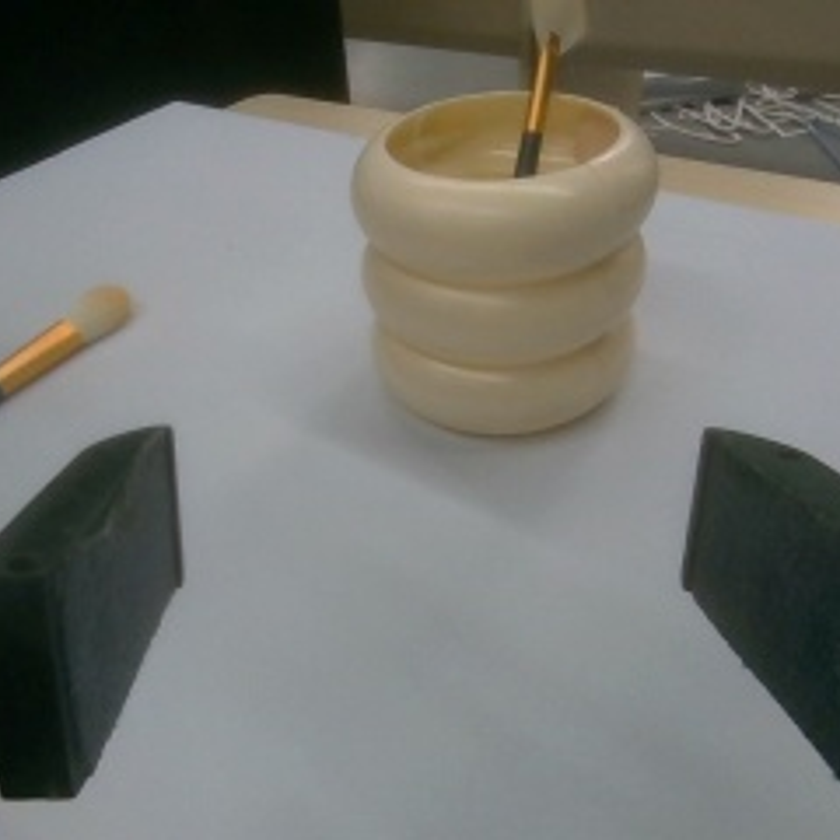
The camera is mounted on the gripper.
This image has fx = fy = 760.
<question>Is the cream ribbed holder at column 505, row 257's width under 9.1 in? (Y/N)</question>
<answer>Y</answer>
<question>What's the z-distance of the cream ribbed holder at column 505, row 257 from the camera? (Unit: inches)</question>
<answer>9 in</answer>
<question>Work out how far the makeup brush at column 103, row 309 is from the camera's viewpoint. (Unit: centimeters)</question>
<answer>37 cm</answer>
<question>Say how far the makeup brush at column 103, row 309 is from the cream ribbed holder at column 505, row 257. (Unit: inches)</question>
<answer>9 in</answer>
